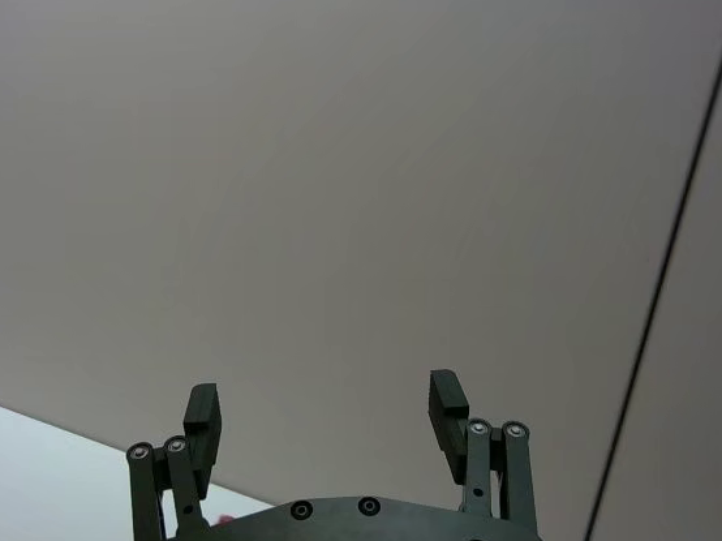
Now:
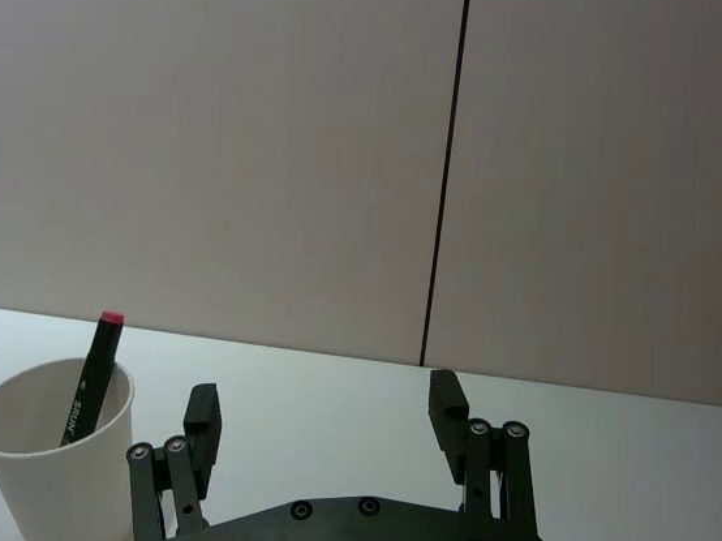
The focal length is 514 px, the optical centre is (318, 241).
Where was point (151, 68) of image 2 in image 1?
[319, 214]
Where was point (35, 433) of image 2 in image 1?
out of view
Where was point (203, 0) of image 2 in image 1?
[398, 157]
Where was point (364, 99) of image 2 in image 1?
[565, 300]
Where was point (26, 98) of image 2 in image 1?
[174, 215]
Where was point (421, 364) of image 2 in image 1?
out of view
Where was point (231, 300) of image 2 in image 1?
[337, 495]
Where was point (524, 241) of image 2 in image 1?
out of view
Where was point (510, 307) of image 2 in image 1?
out of view
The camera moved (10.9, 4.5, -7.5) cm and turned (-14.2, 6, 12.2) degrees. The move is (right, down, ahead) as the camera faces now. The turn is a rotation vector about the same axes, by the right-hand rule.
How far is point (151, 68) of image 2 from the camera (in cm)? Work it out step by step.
Same point in image 1: (319, 214)
Lens distortion: small
Without the rotation = (319, 214) rotated by (14.2, -6, -12.2) degrees = (244, 88)
Disparity in x = 244 − 151 = 93 px
Pixels from centre = 244 − 318 = -74 px
Depth = (focal length × move right − pixels from centre × move ahead) / disparity = (514 × 10.9 − (-74) × (-7.5)) / 93 = (5602.6 − 555) / 93 = 5047.6 / 93 = 54.3 cm
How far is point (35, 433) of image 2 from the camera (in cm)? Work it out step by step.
Same point in image 1: out of view, so can't triangulate
Estimated depth ≈ 36.0 cm
